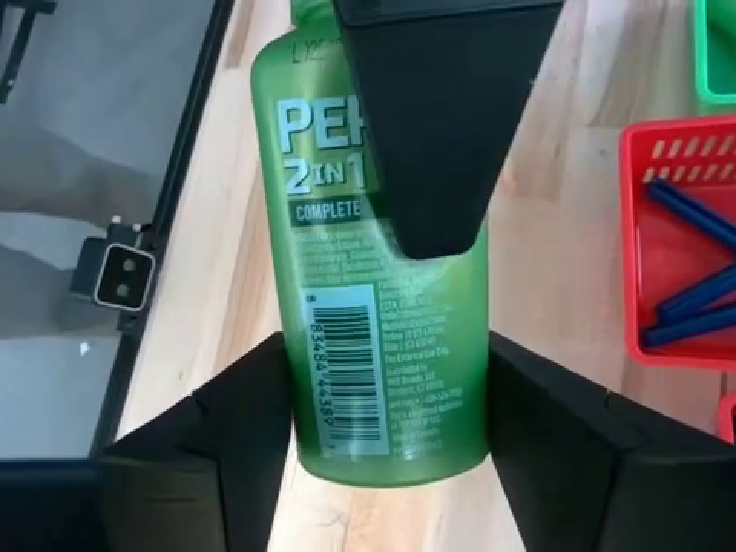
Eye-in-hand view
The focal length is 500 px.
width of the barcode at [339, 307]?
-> 1.3 centimetres
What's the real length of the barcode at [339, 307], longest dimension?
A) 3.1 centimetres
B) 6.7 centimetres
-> A) 3.1 centimetres
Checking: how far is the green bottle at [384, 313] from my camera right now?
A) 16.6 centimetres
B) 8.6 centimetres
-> B) 8.6 centimetres
